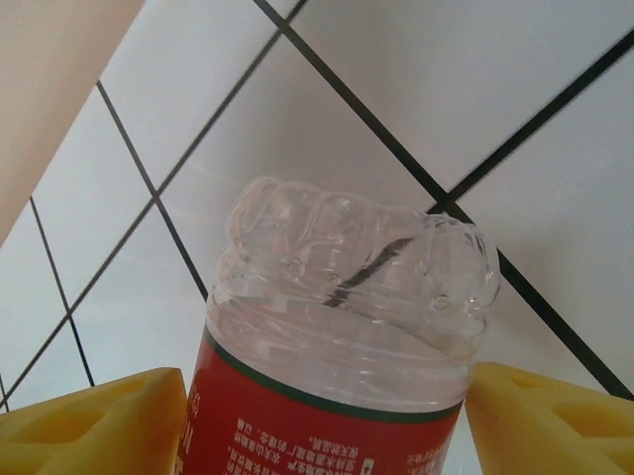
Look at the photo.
Is the label on the gripper's right or left side? left
How far is the bottle laterally from where the fingertips are? 0.008 meters left
What's the image-vertical offset of the bottle from the gripper's line in the wrist camera? 0.022 meters up
